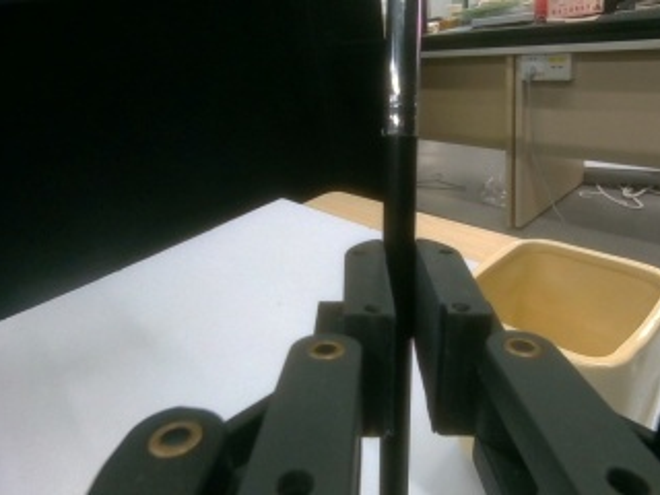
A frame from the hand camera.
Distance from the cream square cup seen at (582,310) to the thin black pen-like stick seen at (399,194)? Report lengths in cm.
It comes to 19.3 centimetres.
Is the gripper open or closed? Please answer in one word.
Closed
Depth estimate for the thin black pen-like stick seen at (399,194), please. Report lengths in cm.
Depth: 9.5 centimetres.
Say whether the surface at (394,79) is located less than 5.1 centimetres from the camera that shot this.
No
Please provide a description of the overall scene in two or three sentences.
A dark gripper holds a slender black rod with a shiny metallic section above a table with a white surface and a light wooden edge. A cream-coloured container with an open top stands on the right. In the background there are a black area on the left and, on the right, a desk with a power outlet and white cables on the floor.
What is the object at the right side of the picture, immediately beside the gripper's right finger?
It is a cream-coloured, square-shaped container with rounded corners and an open top.
